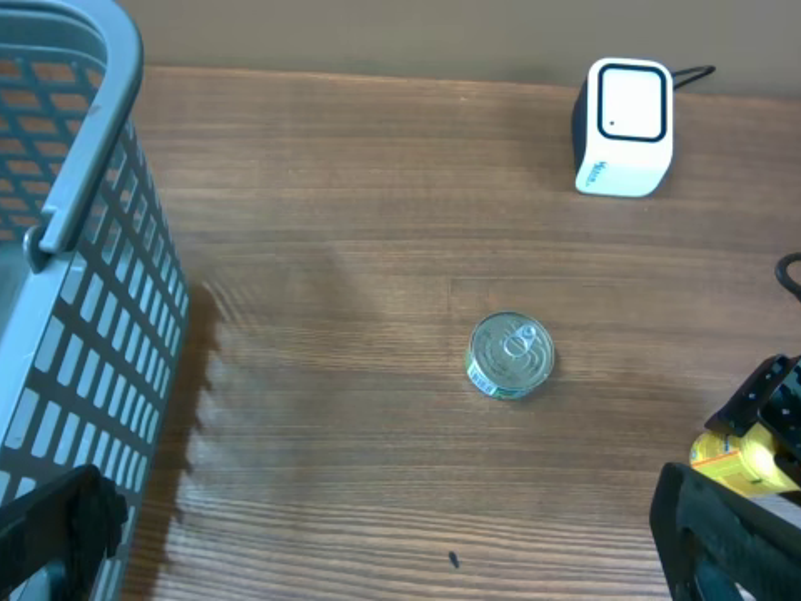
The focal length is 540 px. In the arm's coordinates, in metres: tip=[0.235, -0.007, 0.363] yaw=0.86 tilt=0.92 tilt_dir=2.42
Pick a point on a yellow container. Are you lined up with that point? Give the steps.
Yellow container: pixel (733, 459)
Where the gripper would land, going straight down: (372, 556)
Error right in the picture ≈ 0.254 m
Error up in the picture ≈ 0.060 m
Picture right, in the arm's axes = (cos(yaw), sin(yaw)) = (cos(0.86), sin(0.86)) = (0.652, 0.758)
Picture up, in the arm's axes = (-sin(yaw), cos(yaw)) = (-0.758, 0.652)
Move = error right × picture right + error up × picture up = 0.254 × (0.652, 0.758) + 0.060 × (-0.758, 0.652) = (0.120, 0.232) m
New position = tip + move = (0.235, -0.007) + (0.120, 0.232) = (0.355, 0.225) m
Distance to move = √(0.120² + 0.232²) = 0.261 m
Lined up (within 0.02 m)? 0.261 ≥ 0.02, so no
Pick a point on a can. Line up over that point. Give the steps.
Can: pixel (509, 348)
Where the gripper would land, going straight down: (372, 556)
Error right in the picture ≈ 0.119 m
Error up in the picture ≈ 0.168 m
Picture right, in the arm's axes = (cos(yaw), sin(yaw)) = (cos(0.86), sin(0.86)) = (0.652, 0.758)
Picture up, in the arm's axes = (-sin(yaw), cos(yaw)) = (-0.758, 0.652)
Move = error right × picture right + error up × picture up = 0.119 × (0.652, 0.758) + 0.168 × (-0.758, 0.652) = (-0.050, 0.200) m
New position = tip + move = (0.235, -0.007) + (-0.050, 0.200) = (0.185, 0.193) m
Distance to move = √((-0.050)² + 0.200²) = 0.206 m
Lined up to begin with (within 0.02 m)? 0.206 ≥ 0.02, so no
